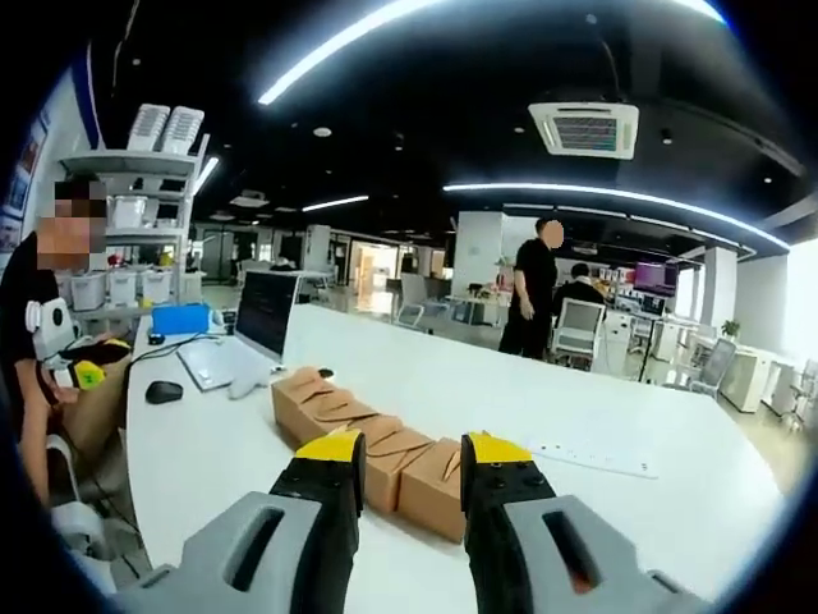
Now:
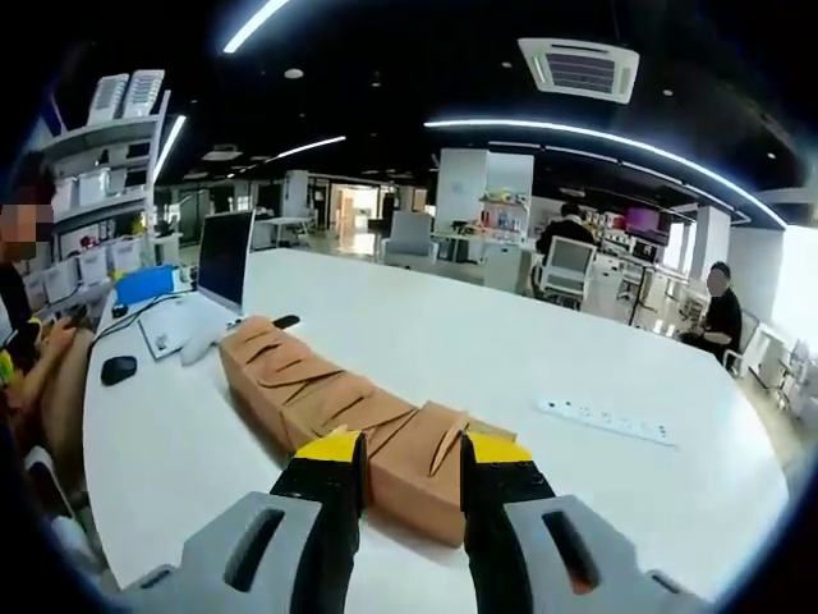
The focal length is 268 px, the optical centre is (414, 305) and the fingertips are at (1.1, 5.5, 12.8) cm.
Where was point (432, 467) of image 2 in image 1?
[445, 475]
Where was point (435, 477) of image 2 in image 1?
[447, 482]
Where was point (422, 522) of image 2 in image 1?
[436, 523]
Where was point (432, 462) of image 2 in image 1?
[445, 472]
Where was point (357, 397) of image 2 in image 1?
[391, 431]
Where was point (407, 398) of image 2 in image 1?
[427, 435]
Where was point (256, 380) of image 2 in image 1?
[312, 416]
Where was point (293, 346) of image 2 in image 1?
[340, 393]
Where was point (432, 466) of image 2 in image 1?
[445, 474]
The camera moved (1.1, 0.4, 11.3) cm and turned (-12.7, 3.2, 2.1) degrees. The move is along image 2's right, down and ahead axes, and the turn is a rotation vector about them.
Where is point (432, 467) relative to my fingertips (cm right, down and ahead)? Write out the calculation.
Same point in image 1: (445, 475)
Lens distortion: too large to triangulate
Depth ≈ 17.7 cm
Right of the camera ≈ 1.4 cm
Down from the camera ≈ 12.3 cm
Offset = (right, down, depth) - fingertips = (1.4, 12.3, 17.7) - (1.1, 5.5, 12.8) = (0.3, 6.8, 4.9) cm
Would the fingertips close on that exact spot? no
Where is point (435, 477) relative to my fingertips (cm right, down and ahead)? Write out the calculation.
Same point in image 1: (447, 482)
Lens distortion: too large to triangulate
Depth ≈ 17.0 cm
Right of the camera ≈ 1.6 cm
Down from the camera ≈ 12.8 cm
Offset = (right, down, depth) - fingertips = (1.6, 12.8, 17.0) - (1.1, 5.5, 12.8) = (0.5, 7.3, 4.2) cm
Would the fingertips close on that exact spot? no
